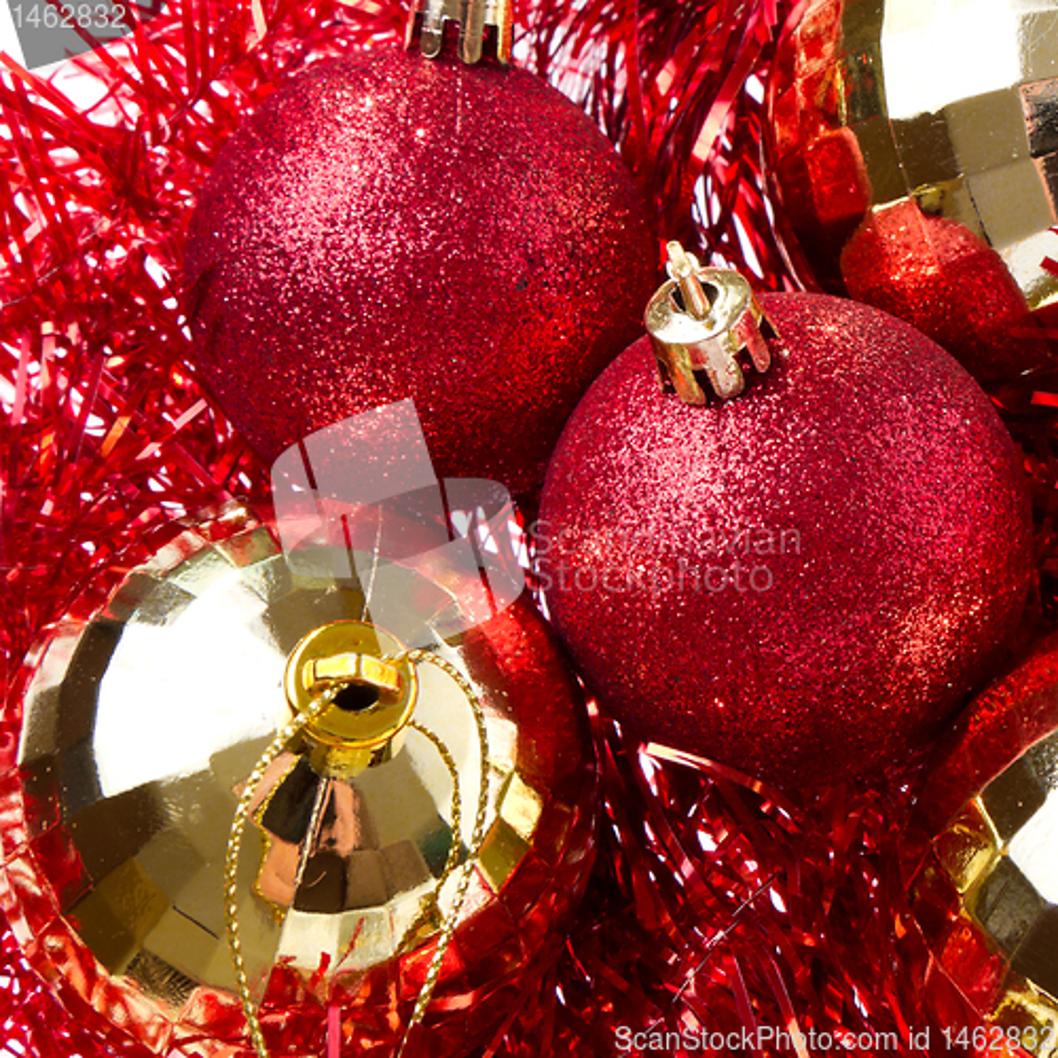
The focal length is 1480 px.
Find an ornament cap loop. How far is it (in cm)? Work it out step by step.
Location: (705, 329)
Edges: (678, 244), (720, 396)
Size in pixels = √((720 − 678)² + (396 − 244)²) = 158 px
Real size ≈ 1.9 cm
Depth = focal length × real size / size in pixels = 1480 × 1.9 / 158 = 17.8 cm
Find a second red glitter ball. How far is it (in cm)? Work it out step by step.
Location: (786, 532)
Edges: (676, 248), (896, 760)
Size in pixels = √((896 − 676)² + (760 − 248)²) = 557 px
Real size ≈ 6.8 cm
Depth = focal length × real size / size in pixels = 1480 × 6.8 / 557 = 18.1 cm
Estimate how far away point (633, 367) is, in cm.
19.1
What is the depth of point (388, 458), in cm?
20.4
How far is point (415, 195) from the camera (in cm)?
19.4
